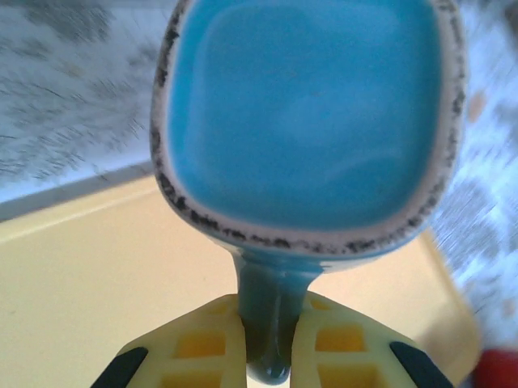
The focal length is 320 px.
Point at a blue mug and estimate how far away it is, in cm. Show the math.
Position in the image: (307, 112)
Edge pixels: (162, 192), (442, 192)
Size in pixels = 442 - 162 = 280 px
True size: about 5.0 cm
Distance from the camera = focal length * true size / size in pixels = 320 * 5.0 / 280 = 5.7 cm
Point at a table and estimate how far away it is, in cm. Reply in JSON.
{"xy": [65, 97], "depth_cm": 22.4}
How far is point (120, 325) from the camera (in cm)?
19.9
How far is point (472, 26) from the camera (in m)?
0.50
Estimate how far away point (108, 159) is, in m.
0.23
